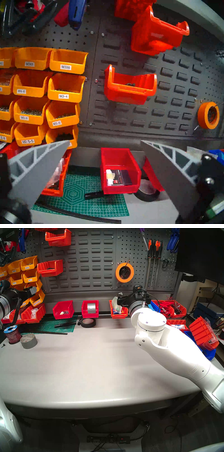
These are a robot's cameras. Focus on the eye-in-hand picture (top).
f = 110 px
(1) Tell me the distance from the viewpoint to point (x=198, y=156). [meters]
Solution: 0.403 meters
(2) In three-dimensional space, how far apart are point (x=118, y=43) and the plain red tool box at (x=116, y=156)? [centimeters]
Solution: 38.9 centimeters
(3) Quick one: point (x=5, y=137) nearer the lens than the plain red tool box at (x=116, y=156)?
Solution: yes
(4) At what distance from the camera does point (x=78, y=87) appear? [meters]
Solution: 0.328 meters
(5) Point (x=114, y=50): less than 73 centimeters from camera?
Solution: yes
